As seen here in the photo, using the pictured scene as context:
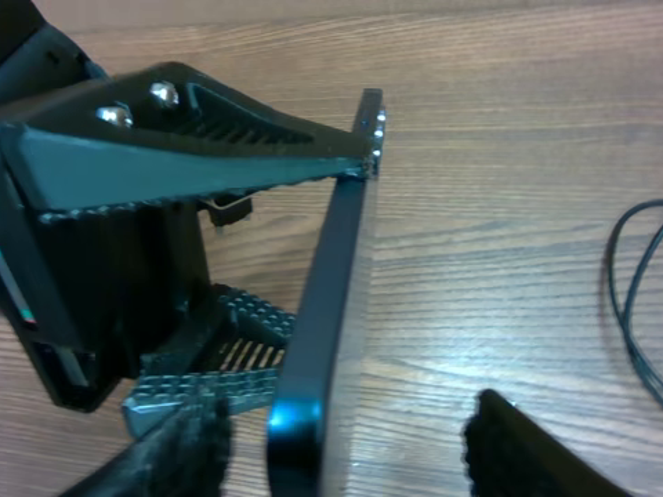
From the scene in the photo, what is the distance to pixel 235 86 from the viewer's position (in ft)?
1.615

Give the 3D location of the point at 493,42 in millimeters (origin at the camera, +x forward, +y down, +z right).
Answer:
(444, -210, 165)

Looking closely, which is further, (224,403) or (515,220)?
(515,220)

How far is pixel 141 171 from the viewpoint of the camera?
0.104 metres

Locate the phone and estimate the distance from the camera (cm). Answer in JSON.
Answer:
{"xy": [326, 276], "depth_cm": 8.1}

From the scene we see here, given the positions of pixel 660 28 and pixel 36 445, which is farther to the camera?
pixel 660 28

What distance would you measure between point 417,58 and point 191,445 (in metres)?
0.459

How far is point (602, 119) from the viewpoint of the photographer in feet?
1.259

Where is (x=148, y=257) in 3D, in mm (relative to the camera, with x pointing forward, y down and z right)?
(168, 3, -67)

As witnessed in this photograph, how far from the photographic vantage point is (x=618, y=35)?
41.6cm

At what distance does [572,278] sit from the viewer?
33.4 cm

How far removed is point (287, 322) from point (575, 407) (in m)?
0.235

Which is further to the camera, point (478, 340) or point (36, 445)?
point (36, 445)

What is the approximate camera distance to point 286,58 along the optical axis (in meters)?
0.493

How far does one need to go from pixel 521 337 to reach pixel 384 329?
4.02 inches

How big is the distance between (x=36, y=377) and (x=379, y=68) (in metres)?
0.429

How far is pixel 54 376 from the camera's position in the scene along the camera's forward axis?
5.93 inches

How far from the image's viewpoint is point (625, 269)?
32.8 cm
